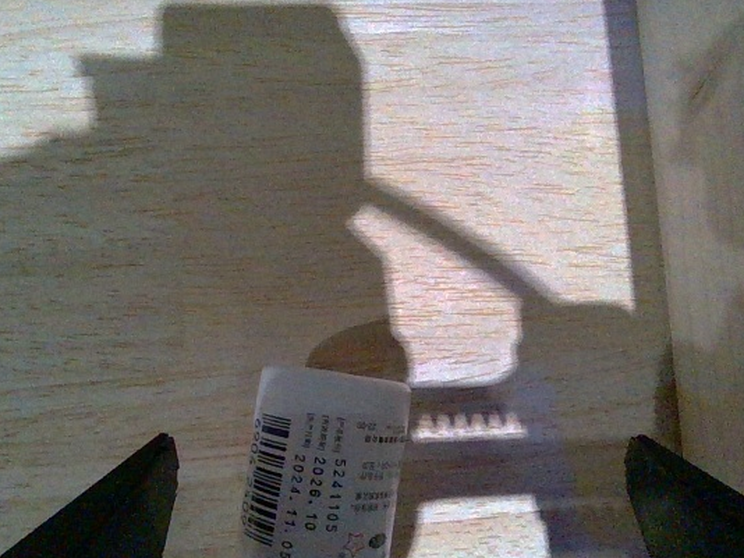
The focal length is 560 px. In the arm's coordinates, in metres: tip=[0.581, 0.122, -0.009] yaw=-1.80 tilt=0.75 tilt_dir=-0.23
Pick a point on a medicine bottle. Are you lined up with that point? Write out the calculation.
Medicine bottle: pixel (322, 479)
Spot straight below the gripper: (397, 456)
Offset right in the picture ≈ -0.013 m
Offset up in the picture ≈ -0.004 m
Picture right, in the arm's axes = (cos(yaw), sin(yaw)) = (cos(-1.80), sin(-1.80)) = (-0.227, -0.974)
Picture up, in the arm's axes = (-sin(yaw), cos(yaw)) = (0.974, -0.227)
Move = offset right · picture right + offset up · picture up = -0.013 · (-0.227, -0.974) + (-0.004) · (0.974, -0.227) = (-0.001, 0.014) m
New position = tip + move = (0.581, 0.122) + (-0.001, 0.014) = (0.580, 0.136) m
Length of the move = √((-0.001)² + 0.014²) = 0.014 m
Lined up (within 0.02 m)? 0.014 < 0.02, so yes
